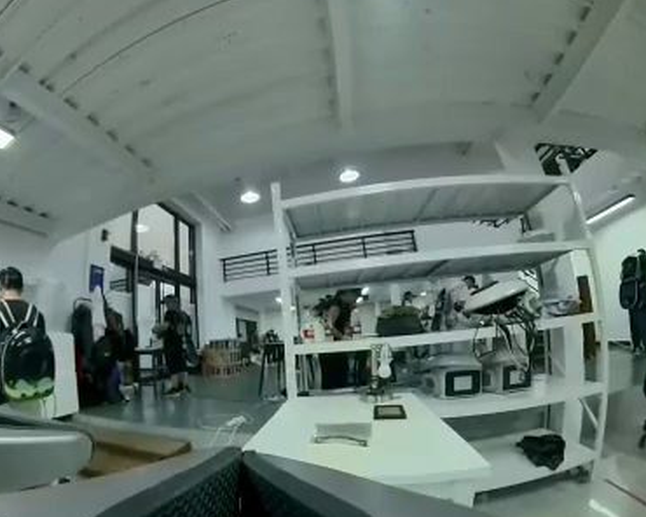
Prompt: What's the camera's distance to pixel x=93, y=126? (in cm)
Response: 152.2 cm.

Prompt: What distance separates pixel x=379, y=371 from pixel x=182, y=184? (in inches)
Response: 92.1 in.

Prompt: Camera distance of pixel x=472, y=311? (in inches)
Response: 57.2 in.

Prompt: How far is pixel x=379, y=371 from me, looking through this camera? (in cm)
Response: 94.8 cm.

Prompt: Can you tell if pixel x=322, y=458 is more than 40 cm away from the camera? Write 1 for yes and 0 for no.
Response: 1

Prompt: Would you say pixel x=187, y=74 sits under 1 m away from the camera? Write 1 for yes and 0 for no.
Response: 0

